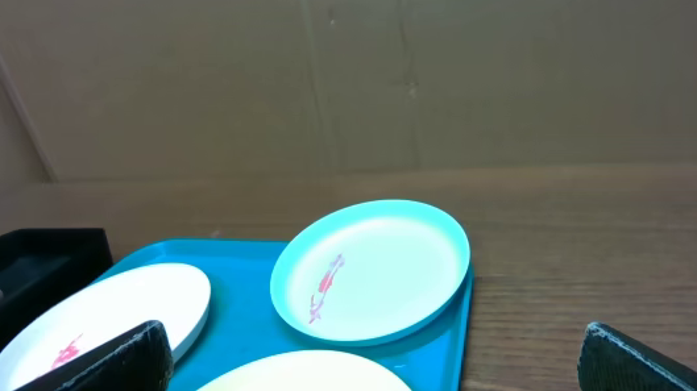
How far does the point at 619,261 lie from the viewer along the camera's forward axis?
1.218ft

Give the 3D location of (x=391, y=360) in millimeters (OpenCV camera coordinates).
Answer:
(33, 124, 322)

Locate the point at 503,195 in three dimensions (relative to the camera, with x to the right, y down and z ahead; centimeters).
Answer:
(19.4, 0.0, 52.2)

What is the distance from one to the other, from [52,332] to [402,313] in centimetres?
33.8

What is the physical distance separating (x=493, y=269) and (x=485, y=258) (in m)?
0.019

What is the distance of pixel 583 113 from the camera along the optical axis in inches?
20.98

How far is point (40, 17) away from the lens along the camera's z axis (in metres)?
0.778

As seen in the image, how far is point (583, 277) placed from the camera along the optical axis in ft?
1.194

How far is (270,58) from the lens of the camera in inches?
25.81

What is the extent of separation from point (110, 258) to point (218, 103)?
304 mm

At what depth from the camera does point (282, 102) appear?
26.87 inches

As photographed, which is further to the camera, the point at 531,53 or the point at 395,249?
the point at 531,53

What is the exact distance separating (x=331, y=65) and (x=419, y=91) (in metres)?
0.136

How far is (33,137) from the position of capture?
93.1 cm

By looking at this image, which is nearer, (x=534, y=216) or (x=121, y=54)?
(x=534, y=216)

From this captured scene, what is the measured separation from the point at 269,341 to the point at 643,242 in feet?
1.166

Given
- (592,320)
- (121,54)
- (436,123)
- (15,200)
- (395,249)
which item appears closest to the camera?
(592,320)

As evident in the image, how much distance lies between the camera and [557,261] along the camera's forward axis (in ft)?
1.277

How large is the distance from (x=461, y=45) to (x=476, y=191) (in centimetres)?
19.2

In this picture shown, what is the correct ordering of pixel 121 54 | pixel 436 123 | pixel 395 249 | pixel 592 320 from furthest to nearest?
pixel 121 54, pixel 436 123, pixel 395 249, pixel 592 320

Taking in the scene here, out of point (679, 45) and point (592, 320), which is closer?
point (592, 320)

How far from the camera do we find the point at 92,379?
7.3cm

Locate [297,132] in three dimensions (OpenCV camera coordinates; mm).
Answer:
(-82, -102, 697)
